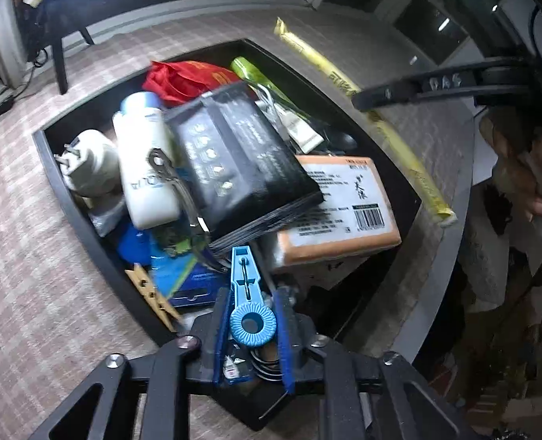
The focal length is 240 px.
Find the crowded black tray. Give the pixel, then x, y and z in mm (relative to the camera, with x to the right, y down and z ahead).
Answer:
[60,185], at (-171, -31, 142)

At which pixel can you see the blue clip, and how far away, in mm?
(247, 299), 105 mm

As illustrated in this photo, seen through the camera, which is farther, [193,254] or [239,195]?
[193,254]

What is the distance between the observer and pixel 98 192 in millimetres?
161

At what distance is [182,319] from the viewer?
0.520ft

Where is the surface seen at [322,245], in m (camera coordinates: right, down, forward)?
(0.034, 0.016, 0.156)

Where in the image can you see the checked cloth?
(13,280)

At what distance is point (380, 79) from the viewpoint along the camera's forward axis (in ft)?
1.60

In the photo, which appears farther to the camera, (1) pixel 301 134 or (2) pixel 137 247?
(1) pixel 301 134

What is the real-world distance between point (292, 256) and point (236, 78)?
0.686 ft

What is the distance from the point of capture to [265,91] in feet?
0.90

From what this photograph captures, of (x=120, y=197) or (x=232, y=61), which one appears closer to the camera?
(x=120, y=197)

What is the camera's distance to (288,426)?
17.7 cm

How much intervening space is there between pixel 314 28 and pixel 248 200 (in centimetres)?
62.0

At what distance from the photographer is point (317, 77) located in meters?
0.38

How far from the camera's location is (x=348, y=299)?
212 millimetres

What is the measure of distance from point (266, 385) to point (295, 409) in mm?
52

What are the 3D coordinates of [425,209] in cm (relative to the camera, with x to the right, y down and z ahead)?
(26.3, -1.9, 35.3)

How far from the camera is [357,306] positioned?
0.650ft

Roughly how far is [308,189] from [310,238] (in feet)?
0.10
